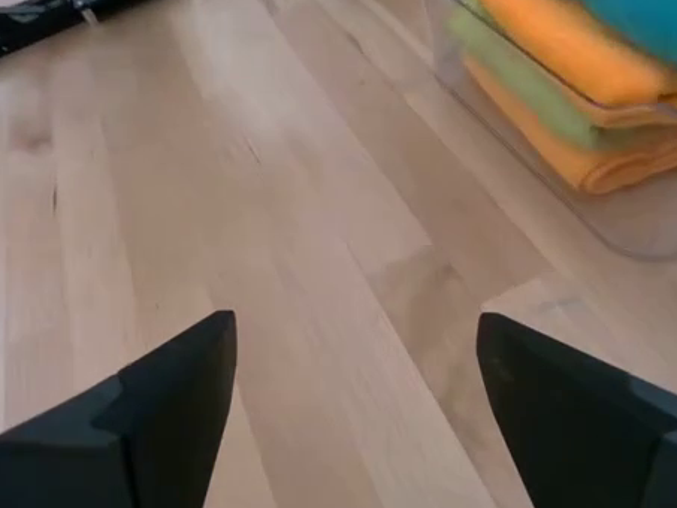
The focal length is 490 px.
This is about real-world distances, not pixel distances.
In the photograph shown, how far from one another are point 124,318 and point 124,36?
352 millimetres

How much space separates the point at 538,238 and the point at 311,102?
0.679ft

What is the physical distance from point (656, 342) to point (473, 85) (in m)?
0.215

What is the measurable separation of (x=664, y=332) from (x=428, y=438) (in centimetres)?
12.8

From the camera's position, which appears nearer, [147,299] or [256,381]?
[256,381]

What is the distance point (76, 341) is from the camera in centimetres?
30.7

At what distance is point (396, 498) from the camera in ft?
0.736

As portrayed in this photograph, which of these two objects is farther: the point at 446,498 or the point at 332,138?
the point at 332,138

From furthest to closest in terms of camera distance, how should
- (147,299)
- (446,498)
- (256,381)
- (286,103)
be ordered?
(286,103)
(147,299)
(256,381)
(446,498)

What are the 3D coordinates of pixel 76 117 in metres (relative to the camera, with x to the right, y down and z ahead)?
(-0.245, -0.128, 0.447)

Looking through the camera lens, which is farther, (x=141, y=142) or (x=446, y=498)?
(x=141, y=142)

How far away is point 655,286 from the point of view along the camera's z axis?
0.256 metres

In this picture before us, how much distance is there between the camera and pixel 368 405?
0.820 ft

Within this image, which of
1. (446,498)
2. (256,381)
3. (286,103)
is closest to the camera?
(446,498)

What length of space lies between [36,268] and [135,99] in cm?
18.3

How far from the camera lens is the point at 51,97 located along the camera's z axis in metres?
0.475

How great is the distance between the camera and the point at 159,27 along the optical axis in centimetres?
50.6

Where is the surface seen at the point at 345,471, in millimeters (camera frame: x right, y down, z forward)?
(3, 105, 235)

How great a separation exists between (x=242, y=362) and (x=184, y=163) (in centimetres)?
18.2

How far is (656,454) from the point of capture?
0.189 ft

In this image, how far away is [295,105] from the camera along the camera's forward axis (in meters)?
0.393

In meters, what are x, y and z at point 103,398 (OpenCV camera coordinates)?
(-0.032, 0.020, 0.066)

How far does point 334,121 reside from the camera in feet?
1.223
